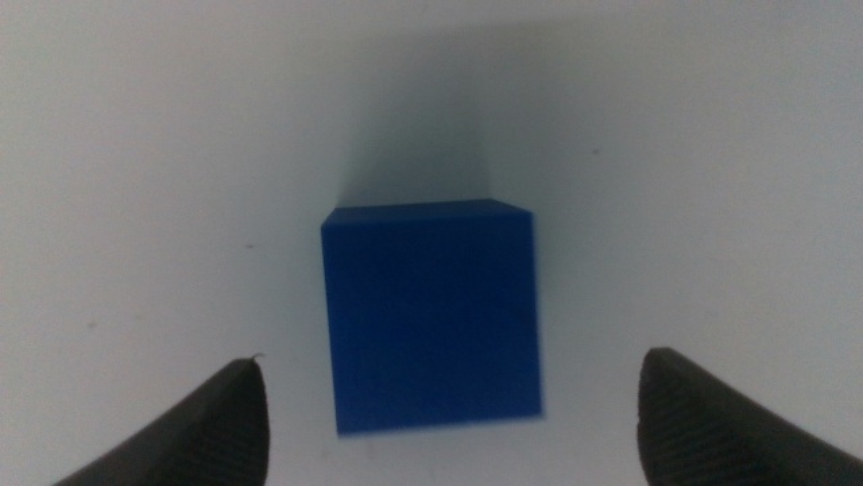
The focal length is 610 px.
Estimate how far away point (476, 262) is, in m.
0.144
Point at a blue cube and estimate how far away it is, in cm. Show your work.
Position in the image: (432, 317)
Opposite edges: (329, 323), (536, 307)
Span in the image = √((536 - 329)² + (323 - 307)²) = 208 px
True span ≈ 5.0 cm
Depth = focal length · true span / span in the image = 610 · 5.0 / 208 = 14.7 cm
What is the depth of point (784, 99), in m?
0.197
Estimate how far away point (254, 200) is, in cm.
18.6
